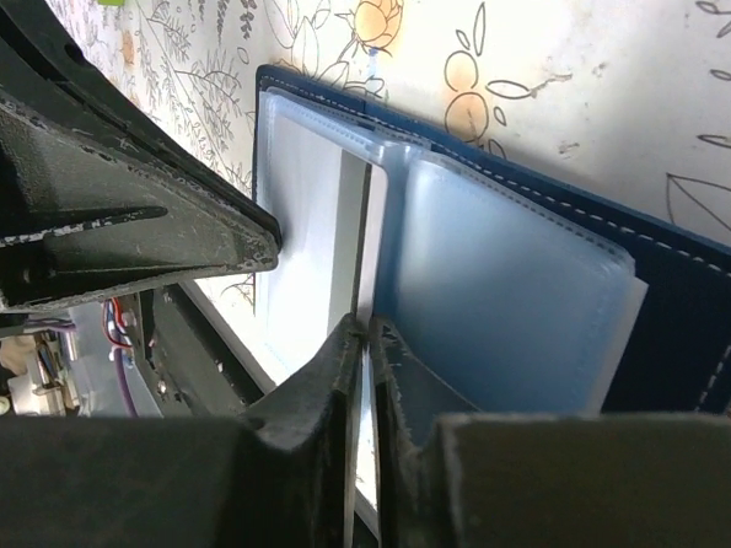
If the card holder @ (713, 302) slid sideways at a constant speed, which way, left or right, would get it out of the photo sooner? right
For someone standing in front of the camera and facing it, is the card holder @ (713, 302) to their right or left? left
